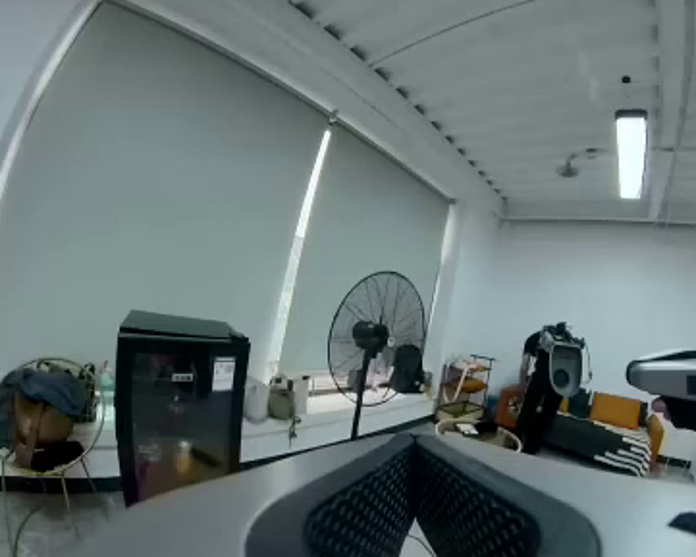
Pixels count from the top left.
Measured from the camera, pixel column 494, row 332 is 330.1 centimeters away.
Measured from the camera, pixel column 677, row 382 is 14.1 centimeters away.
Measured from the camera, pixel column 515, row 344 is 307.2 centimeters away.
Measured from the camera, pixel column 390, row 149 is 238.7 centimeters away.
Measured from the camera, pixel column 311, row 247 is 211.7 centimeters away.
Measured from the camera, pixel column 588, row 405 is 226.4 centimeters away.
